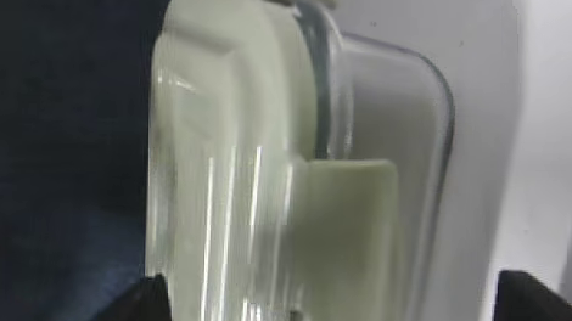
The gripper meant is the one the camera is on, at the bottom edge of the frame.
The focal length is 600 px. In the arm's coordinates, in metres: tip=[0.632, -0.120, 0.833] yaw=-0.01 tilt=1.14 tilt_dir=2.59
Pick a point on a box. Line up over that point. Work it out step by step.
Box: pixel (262, 157)
Where the gripper would land: (330, 308)
Offset right in the image ≈ -0.003 m
Offset up in the image ≈ 0.030 m
Image right, in the arm's axes = (cos(yaw), sin(yaw)) = (cos(-0.01), sin(-0.01)) = (1.000, -0.010)
Image up, in the arm's axes = (-sin(yaw), cos(yaw)) = (0.010, 1.000)
Move = offset right × image right + offset up × image up = -0.003 × (1.000, -0.010) + 0.030 × (0.010, 1.000) = (-0.003, 0.030) m
Goal = tip + move = (0.632, -0.120) + (-0.003, 0.030) = (0.629, -0.090) m
Distance to move = √((-0.003)² + 0.030²) = 0.030 m
Already lined up (within 0.02 m)? 0.030 ≥ 0.02, so no
